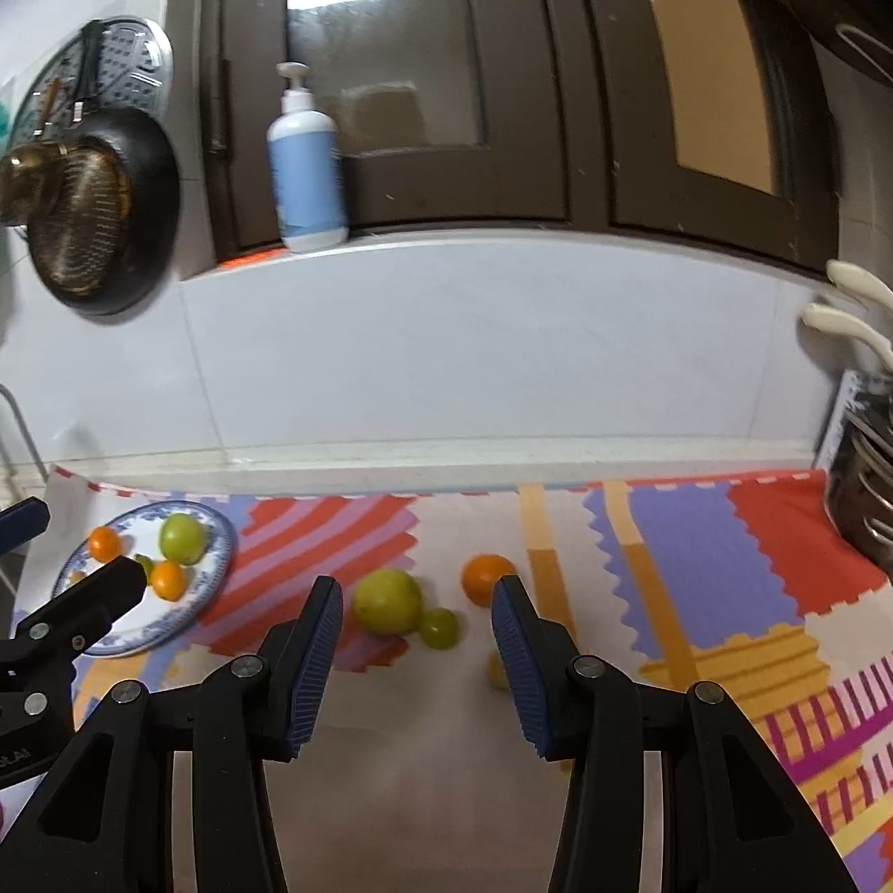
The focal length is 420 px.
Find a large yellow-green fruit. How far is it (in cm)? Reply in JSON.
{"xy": [385, 602], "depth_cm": 27.2}
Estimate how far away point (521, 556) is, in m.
0.348
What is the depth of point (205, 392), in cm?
39.3
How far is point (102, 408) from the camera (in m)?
0.410
